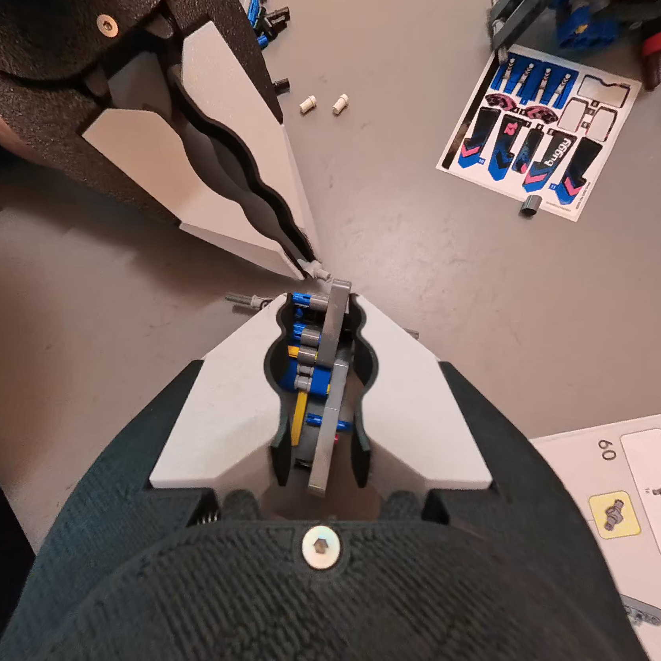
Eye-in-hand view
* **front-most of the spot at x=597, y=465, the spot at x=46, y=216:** spot at x=597, y=465
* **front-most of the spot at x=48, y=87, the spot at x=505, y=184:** spot at x=48, y=87
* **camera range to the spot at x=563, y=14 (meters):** 0.162
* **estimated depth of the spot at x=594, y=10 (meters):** 0.156
